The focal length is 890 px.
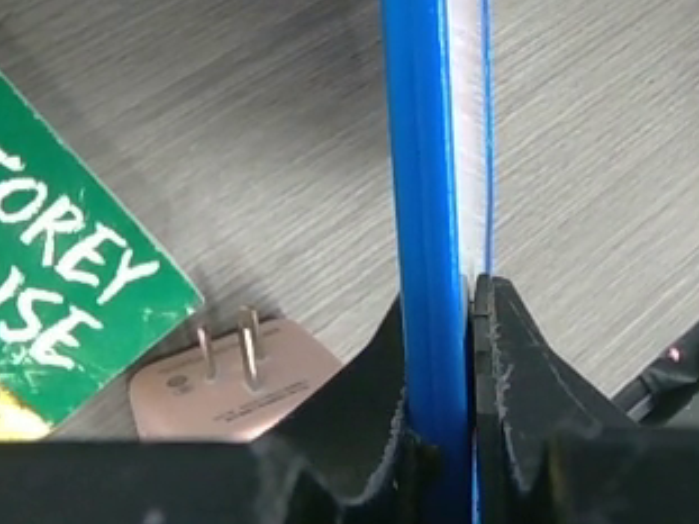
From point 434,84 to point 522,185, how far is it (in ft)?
0.888

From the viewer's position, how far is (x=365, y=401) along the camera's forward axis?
0.093 m

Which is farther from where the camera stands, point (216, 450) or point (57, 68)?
point (57, 68)

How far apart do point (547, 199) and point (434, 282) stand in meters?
0.276

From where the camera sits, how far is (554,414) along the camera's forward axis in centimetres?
8.7

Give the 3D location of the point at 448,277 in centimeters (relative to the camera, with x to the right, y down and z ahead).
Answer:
(1.0, 0.1, 8.5)

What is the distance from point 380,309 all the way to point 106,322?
0.361 ft

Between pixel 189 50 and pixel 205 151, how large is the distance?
0.031 metres

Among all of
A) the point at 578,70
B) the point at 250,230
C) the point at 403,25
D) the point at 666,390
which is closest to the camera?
the point at 403,25

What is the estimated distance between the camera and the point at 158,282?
0.251 meters

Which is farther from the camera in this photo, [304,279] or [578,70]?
[578,70]

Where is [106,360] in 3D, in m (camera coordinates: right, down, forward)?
(-0.064, 0.026, 0.252)

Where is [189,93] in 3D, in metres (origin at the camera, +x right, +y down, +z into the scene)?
(-0.047, -0.050, 0.267)

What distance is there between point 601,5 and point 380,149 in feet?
0.360

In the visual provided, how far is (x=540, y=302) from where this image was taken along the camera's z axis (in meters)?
0.368

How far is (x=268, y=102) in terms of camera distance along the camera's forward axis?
280 mm

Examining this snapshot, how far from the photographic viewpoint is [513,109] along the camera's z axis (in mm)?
327

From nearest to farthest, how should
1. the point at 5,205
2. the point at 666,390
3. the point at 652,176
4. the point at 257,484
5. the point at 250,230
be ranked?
the point at 257,484
the point at 5,205
the point at 250,230
the point at 652,176
the point at 666,390

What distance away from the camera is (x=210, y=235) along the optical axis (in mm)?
287

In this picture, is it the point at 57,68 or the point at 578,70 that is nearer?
the point at 57,68

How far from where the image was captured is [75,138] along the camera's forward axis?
0.844ft

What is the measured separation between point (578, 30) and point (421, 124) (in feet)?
0.899

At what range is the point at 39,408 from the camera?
249 millimetres
